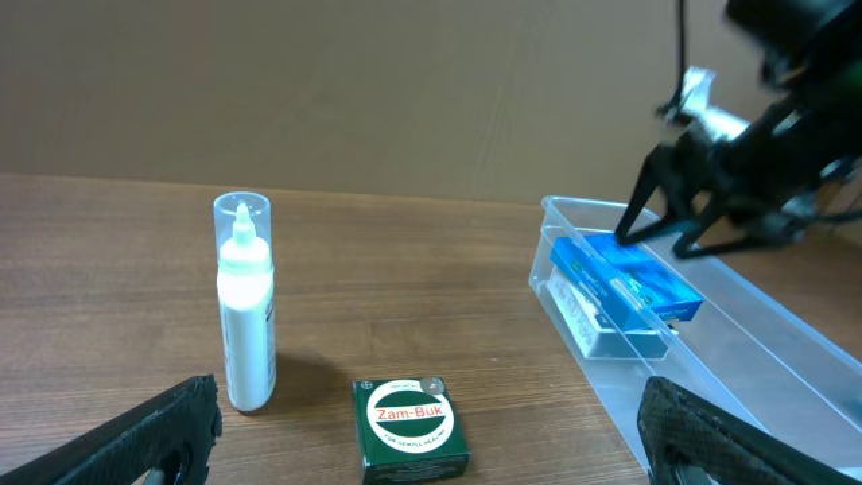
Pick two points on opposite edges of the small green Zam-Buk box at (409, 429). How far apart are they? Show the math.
Real size ~ 6.5 cm
Edges: (357, 434), (460, 425)
Apparent size = sqrt((460 - 357)**2 + (434 - 425)**2) = 103 px
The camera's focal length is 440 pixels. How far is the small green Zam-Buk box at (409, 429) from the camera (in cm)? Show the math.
Depth = focal length * real size / apparent size = 440 * 6.5 / 103 = 27.8 cm
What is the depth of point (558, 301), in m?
0.425
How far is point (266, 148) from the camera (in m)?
0.554
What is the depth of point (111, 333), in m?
0.324
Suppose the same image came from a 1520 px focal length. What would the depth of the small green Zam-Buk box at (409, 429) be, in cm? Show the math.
Depth = focal length * real size / apparent size = 1520 * 6.5 / 103 = 95.9 cm
